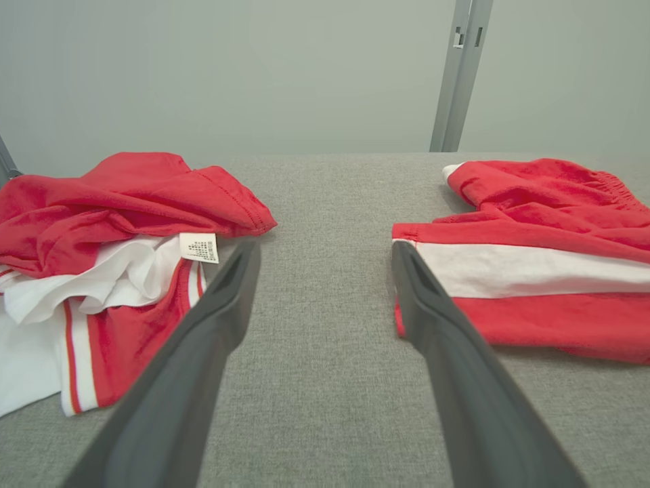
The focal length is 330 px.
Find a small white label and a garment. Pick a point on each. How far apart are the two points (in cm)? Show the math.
Small white label: pixel (196, 242), depth ≈ 24.7 cm
Garment: pixel (575, 275), depth ≈ 19.8 cm
Difference in the image plane ≈ 25.0 cm
Depth difference = 24.7 − 19.8 = 4.9 cm
Distance = √(difference in the image plane² + depth difference²) = √(25.0² + 4.9²) = 25.5 cm
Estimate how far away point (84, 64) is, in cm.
62.7
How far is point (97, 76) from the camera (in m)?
0.640
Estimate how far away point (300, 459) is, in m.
0.158
